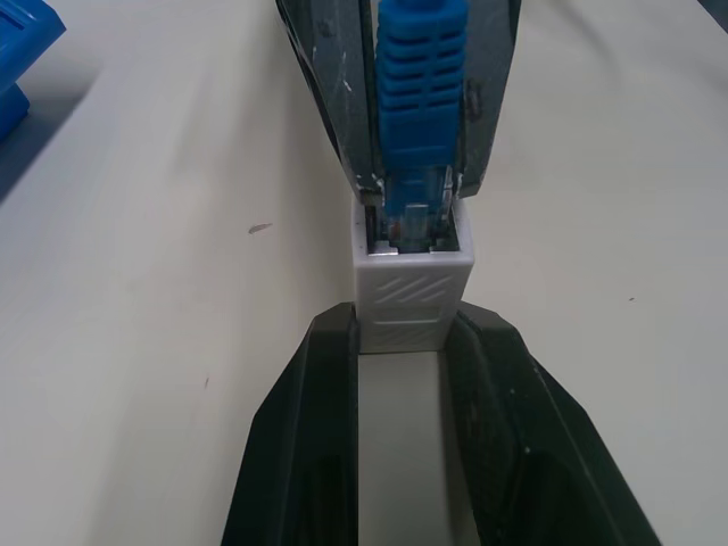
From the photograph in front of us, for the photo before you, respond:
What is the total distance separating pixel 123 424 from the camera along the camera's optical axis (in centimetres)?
9.0

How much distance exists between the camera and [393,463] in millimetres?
86

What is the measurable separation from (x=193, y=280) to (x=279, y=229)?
0.083ft

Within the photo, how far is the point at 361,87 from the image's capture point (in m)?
0.07

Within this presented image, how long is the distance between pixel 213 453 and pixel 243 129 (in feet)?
0.34

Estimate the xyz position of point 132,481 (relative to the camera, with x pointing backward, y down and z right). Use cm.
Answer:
(-8.4, 3.9, -4.4)

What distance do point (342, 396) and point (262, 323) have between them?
43 mm

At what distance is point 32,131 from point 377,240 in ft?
0.48

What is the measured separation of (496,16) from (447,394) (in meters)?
0.07

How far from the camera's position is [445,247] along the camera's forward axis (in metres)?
0.08

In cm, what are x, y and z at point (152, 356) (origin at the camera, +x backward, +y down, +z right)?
(-9.9, 1.8, -4.6)

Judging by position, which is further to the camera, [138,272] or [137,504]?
[138,272]

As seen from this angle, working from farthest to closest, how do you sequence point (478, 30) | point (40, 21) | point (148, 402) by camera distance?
point (40, 21) > point (148, 402) > point (478, 30)

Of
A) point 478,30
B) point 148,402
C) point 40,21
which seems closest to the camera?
point 478,30

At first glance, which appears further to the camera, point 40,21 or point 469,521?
point 40,21

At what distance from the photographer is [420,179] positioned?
70 mm

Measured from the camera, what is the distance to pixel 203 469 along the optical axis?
0.279 feet

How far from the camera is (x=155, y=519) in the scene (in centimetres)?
8.0

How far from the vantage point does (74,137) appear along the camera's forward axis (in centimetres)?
15.0

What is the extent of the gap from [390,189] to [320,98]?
0.02 metres

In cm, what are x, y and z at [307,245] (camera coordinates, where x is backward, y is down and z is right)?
(-11.6, -0.8, -1.4)

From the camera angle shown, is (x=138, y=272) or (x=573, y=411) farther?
(x=138, y=272)

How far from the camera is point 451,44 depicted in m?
0.06
